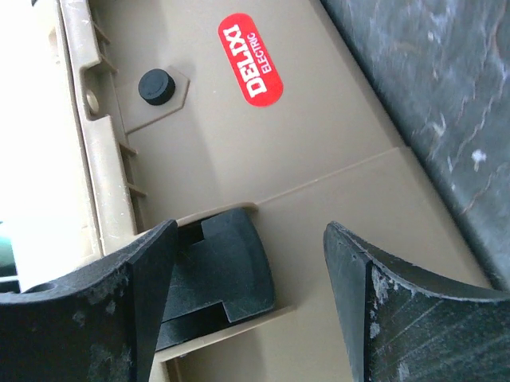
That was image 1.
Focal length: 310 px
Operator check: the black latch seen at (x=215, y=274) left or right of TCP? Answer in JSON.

{"estimate": "left"}

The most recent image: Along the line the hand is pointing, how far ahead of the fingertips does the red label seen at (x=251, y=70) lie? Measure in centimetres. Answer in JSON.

{"estimate_cm": 12.1}

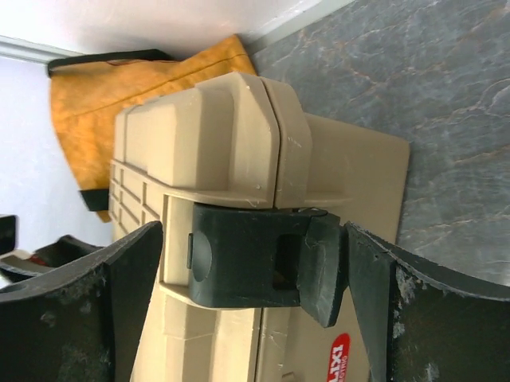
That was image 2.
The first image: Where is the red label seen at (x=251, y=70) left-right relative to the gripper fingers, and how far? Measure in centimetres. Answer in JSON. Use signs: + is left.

{"left_cm": -0.2}

